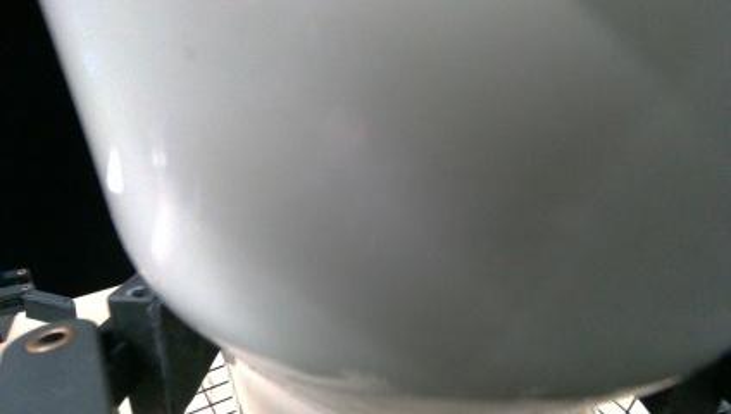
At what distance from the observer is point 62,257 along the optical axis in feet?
1.29

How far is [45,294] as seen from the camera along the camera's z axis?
295mm

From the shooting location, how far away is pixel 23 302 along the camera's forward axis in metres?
0.28

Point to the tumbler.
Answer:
(414,188)

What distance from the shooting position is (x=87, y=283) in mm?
402

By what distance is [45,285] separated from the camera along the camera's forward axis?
0.38 metres

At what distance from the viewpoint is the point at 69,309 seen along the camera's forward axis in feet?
0.96
